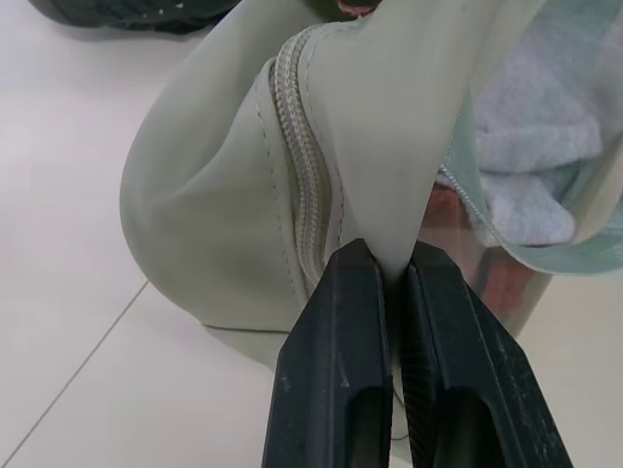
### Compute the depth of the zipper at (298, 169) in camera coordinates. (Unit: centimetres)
10.6

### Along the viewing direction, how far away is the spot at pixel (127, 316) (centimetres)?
25.6

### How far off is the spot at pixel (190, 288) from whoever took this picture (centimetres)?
14.4

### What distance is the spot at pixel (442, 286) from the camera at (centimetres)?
7.3

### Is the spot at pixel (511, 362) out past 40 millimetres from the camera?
yes

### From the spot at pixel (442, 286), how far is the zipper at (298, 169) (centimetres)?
4.7

